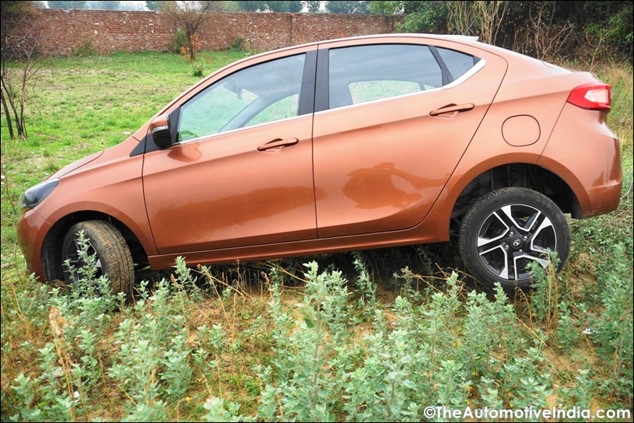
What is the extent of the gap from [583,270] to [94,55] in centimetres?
2276

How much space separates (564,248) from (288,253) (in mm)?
1930

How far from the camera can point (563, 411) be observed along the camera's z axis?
2.36 m

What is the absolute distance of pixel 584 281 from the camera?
3975mm

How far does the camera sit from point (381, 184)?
3498mm

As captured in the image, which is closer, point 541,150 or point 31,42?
point 541,150

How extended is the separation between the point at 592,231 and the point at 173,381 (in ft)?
12.8

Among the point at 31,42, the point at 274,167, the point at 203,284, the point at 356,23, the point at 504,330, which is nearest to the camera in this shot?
the point at 504,330

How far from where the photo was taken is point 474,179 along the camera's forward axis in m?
3.64

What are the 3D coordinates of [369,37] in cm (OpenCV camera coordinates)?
(40, -132, 383)

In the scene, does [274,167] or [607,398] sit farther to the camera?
[274,167]

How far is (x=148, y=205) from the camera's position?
3.79 meters

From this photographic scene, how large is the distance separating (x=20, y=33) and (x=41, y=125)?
257 centimetres

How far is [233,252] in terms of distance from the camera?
378 cm

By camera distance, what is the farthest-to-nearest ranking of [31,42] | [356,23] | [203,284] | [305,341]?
1. [356,23]
2. [31,42]
3. [203,284]
4. [305,341]

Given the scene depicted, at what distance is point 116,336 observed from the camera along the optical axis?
287 cm

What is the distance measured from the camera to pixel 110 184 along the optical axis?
3832mm

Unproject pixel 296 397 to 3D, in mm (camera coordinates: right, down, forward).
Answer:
(-93, 855, 2311)

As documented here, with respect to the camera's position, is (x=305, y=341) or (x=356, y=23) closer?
(x=305, y=341)

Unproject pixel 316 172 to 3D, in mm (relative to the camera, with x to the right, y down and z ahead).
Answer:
(-5, -276, 3543)

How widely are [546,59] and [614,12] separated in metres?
7.85

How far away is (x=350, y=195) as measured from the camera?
139 inches

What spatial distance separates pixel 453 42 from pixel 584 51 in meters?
10.6
